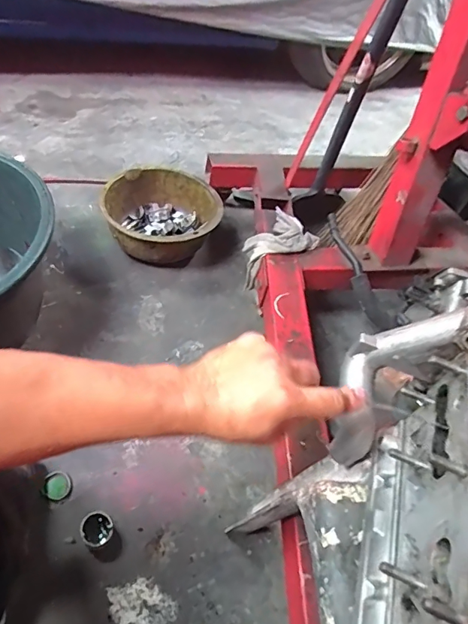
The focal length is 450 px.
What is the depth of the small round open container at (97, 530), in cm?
74.9
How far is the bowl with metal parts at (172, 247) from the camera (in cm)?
120.5
